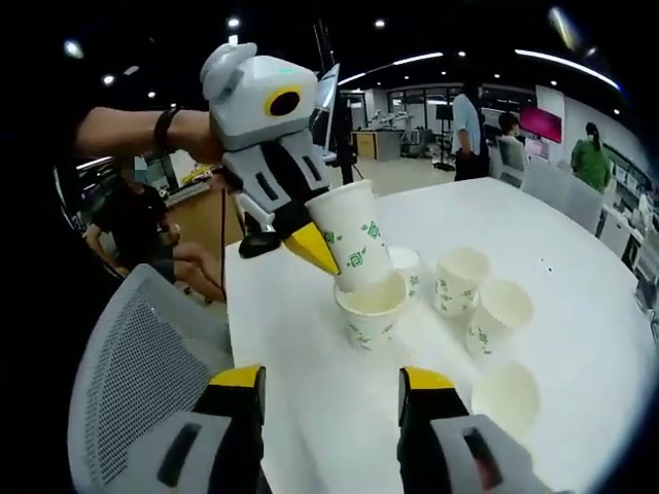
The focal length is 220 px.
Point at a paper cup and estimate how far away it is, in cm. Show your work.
Position in the image: (353, 235)
Edges: (335, 189), (375, 283)
Span in the image = sqrt((375 - 335)^2 + (283 - 189)^2) = 102 px
Real span ≈ 8.0 cm
Distance = focal length * real span / span in the image = 220 * 8.0 / 102 = 17.3 cm
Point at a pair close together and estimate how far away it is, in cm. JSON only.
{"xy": [459, 280], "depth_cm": 21.6}
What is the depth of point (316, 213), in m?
0.160
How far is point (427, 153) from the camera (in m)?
4.296
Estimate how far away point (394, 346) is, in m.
0.249
